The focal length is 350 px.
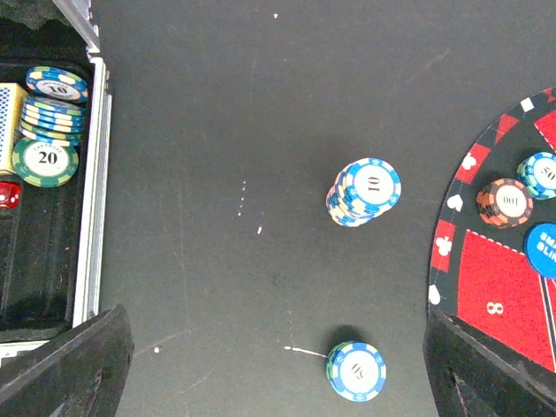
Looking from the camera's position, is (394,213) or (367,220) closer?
(367,220)

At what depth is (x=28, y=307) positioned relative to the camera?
0.232 metres

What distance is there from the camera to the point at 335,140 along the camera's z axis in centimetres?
30.2

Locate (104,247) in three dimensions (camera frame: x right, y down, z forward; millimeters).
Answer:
(-130, 29, 258)

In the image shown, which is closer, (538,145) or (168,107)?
(168,107)

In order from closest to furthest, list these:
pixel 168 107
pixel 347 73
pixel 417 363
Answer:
pixel 417 363, pixel 168 107, pixel 347 73

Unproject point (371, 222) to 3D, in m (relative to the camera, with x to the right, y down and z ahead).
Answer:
(0.078, 0.011, 0.289)

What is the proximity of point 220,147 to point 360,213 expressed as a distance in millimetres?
125

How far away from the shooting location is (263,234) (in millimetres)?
275

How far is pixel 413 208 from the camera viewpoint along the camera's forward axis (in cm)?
29.6

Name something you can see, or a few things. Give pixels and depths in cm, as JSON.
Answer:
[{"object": "metal case", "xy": [92, 173], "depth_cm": 23.7}, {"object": "black table", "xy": [258, 85], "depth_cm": 30.5}]

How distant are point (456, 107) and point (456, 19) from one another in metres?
0.100

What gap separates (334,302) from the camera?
10.62 inches

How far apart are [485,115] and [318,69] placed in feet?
0.541

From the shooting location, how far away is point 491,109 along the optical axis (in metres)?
0.330

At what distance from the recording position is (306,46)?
321 mm

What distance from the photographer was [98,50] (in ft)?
0.822

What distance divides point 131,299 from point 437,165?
277 millimetres
